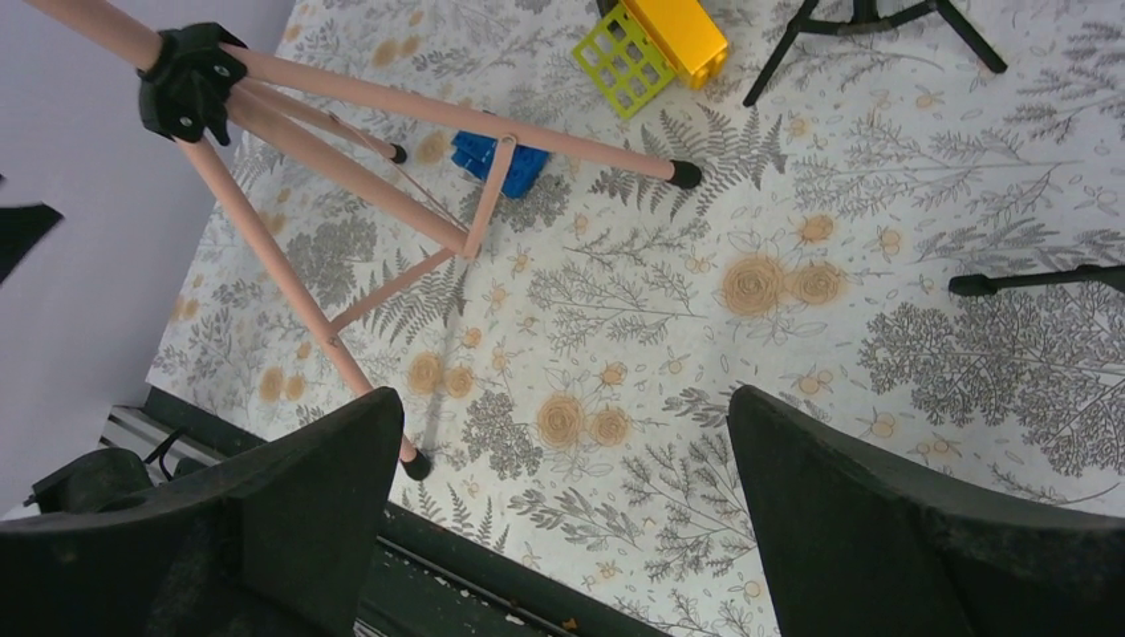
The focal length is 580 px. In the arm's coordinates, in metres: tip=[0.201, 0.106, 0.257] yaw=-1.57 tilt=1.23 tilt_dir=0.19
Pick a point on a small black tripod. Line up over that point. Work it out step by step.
Small black tripod: at (825, 27)
Spot straight below the gripper: (762, 459)
Gap right in the picture ≈ 0.078 m
Gap up in the picture ≈ 0.288 m
Picture right, in the arm's axes = (cos(yaw), sin(yaw)) = (cos(-1.57), sin(-1.57)) = (0.001, -1.000)
Picture up, in the arm's axes = (-sin(yaw), cos(yaw)) = (1.000, 0.001)
Move = gap right × picture right + gap up × picture up = 0.078 × (0.001, -1.000) + 0.288 × (1.000, 0.001) = (0.288, -0.078) m
Goal = tip + move = (0.201, 0.106) + (0.288, -0.078) = (0.489, 0.028) m
Length of the move = √(0.288² + (-0.078)²) = 0.298 m
Lined up before the move (within 0.02 m)? 0.298 ≥ 0.02, so no
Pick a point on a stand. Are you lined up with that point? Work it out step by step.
Stand: at (204, 76)
Spot straight below the gripper: (762, 459)
Gap right in the picture ≈ -0.185 m
Gap up in the picture ≈ 0.167 m
Picture right, in the arm's axes = (cos(yaw), sin(yaw)) = (cos(-1.57), sin(-1.57)) = (0.001, -1.000)
Picture up, in the arm's axes = (-sin(yaw), cos(yaw)) = (1.000, 0.001)
Move = gap right × picture right + gap up × picture up = -0.185 × (0.001, -1.000) + 0.167 × (1.000, 0.001) = (0.167, 0.185) m
Goal = tip + move = (0.201, 0.106) + (0.167, 0.185) = (0.368, 0.291) m
Length of the move = √(0.167² + 0.185²) = 0.249 m
Lined up (within 0.02 m)? 0.249 ≥ 0.02, so no
